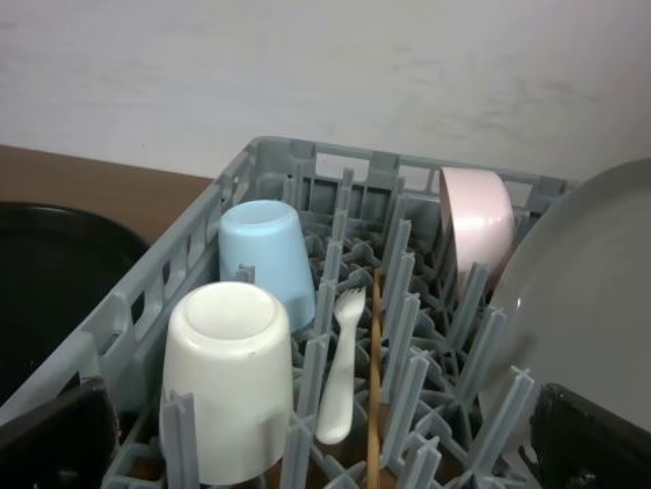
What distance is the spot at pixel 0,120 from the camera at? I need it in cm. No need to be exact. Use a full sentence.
The distance between the lens and the spot at pixel 0,120 is 65 centimetres.

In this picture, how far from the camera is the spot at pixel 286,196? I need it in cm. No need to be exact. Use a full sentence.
In camera coordinates, the spot at pixel 286,196 has a depth of 49 centimetres.

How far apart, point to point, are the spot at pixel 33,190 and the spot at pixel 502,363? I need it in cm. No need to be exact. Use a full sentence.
The straight-line distance between the spot at pixel 33,190 and the spot at pixel 502,363 is 56 centimetres.

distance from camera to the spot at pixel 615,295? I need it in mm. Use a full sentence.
The camera is separated from the spot at pixel 615,295 by 251 millimetres.

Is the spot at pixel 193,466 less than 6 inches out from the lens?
no

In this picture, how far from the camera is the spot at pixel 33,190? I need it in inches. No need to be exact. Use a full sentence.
The spot at pixel 33,190 is at a depth of 21 inches.

